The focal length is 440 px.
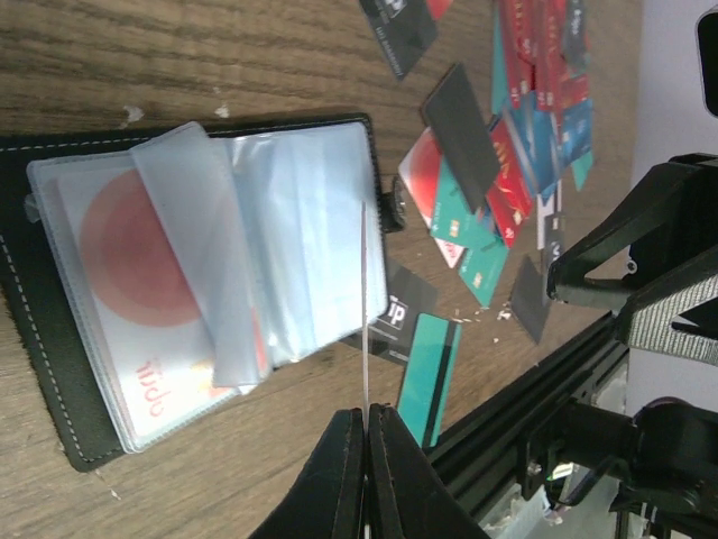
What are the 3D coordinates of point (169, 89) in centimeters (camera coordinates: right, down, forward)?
(-6.8, -6.4, 15.3)

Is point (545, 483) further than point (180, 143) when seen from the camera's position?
Yes

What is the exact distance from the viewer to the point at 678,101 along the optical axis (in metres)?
0.610

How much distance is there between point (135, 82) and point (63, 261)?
64 mm

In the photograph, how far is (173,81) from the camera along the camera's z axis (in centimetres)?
15.3

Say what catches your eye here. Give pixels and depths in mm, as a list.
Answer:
- white card [136, 282]: 139 mm
- open card holder [68, 428]: 138 mm

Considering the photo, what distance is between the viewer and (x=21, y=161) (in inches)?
4.80

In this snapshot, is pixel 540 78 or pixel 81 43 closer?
pixel 81 43

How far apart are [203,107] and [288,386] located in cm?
12.5

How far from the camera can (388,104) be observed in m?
0.236

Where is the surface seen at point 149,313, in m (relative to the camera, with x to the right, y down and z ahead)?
(-0.070, 0.013, 0.143)

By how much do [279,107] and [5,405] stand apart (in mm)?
142

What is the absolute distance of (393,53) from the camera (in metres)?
0.234

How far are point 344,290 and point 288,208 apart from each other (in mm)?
50

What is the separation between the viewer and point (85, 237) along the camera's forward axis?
0.419ft

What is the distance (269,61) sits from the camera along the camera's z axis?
0.592ft

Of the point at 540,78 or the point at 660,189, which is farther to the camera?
the point at 540,78

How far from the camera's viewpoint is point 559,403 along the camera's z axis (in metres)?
0.456
